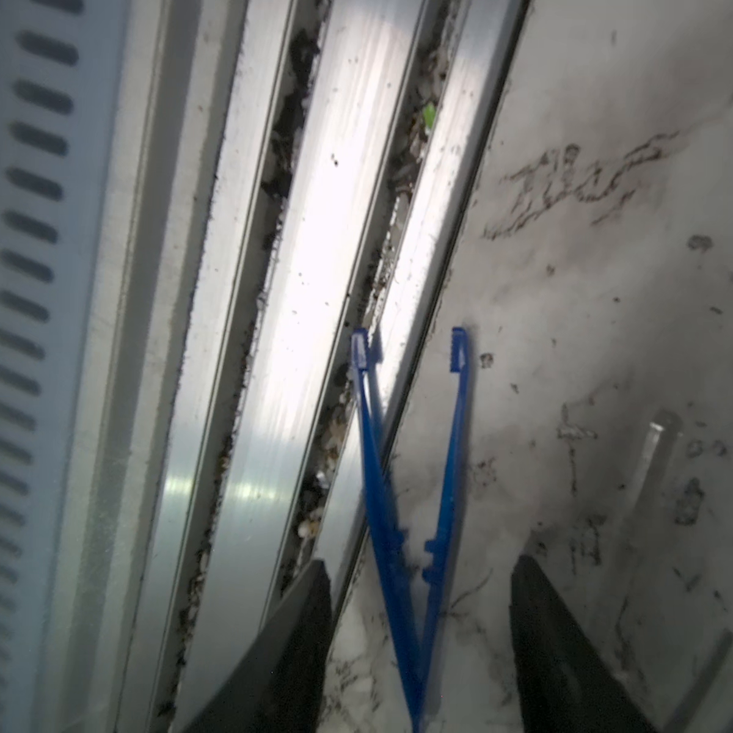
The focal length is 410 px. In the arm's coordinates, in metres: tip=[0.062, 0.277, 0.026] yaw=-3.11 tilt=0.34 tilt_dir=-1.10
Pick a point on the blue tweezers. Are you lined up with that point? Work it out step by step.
Blue tweezers: pixel (412, 652)
Spot straight below the gripper: (417, 543)
Error right in the image ≈ -0.001 m
Error up in the image ≈ -0.031 m
Image right, in the arm's axes = (cos(yaw), sin(yaw)) = (cos(-3.11), sin(-3.11)) = (-1.000, -0.032)
Image up, in the arm's axes = (-sin(yaw), cos(yaw)) = (0.032, -1.000)
Move = error right * image right + error up * image up = -0.001 * (-1.000, -0.032) + (-0.031) * (0.032, -1.000) = (0.000, 0.031) m
Target = tip + move = (0.062, 0.277) + (0.000, 0.031) = (0.062, 0.308) m
Length of the move = sqrt(0.000^2 + 0.031^2) = 0.031 m
Lined up (within 0.02 m)? 0.031 >= 0.02, so no
